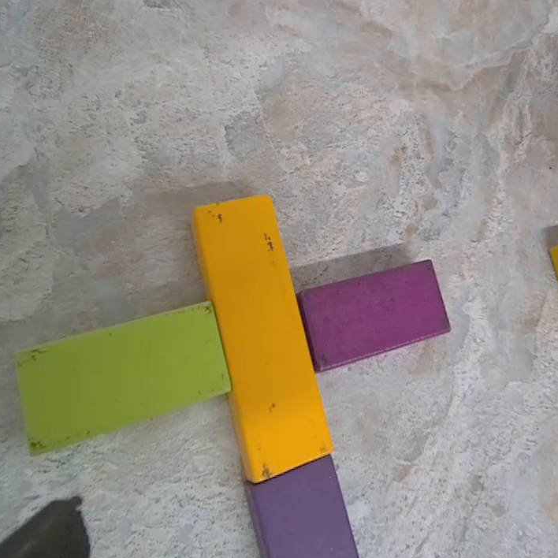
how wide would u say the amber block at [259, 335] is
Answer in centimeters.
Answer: 2.8 centimeters
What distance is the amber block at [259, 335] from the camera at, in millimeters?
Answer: 182 millimeters
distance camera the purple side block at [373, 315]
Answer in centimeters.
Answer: 19.9 centimeters
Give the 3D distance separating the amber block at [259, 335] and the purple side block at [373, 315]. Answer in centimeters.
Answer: 4.4 centimeters
